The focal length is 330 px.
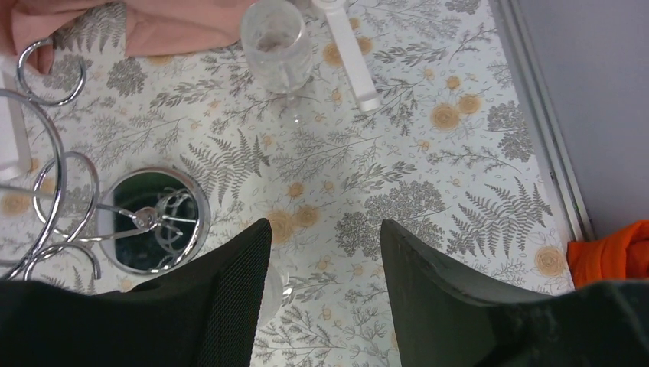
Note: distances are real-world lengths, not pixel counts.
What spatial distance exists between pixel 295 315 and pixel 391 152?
0.254 meters

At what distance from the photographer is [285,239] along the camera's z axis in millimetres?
444

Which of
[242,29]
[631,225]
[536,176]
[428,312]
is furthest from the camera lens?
[536,176]

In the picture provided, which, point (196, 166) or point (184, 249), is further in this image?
point (196, 166)

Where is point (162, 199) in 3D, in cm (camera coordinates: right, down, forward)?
(-22.1, 1.7, 44.1)

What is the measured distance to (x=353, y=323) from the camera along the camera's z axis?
42.5cm

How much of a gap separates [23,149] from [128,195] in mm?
175

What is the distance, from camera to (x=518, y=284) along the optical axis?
17.00 inches

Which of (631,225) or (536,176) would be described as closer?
(631,225)

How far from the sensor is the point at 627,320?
0.032 meters

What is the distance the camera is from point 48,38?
1.501ft

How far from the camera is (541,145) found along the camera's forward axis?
46.6 centimetres

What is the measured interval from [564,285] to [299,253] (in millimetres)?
352

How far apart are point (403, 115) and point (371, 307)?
0.267 metres

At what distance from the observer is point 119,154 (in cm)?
46.6

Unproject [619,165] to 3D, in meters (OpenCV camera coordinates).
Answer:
(0.378, -0.028, 0.424)

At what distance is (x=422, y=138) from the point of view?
466mm

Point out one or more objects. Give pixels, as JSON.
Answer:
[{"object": "wine glass", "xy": [278, 46]}]
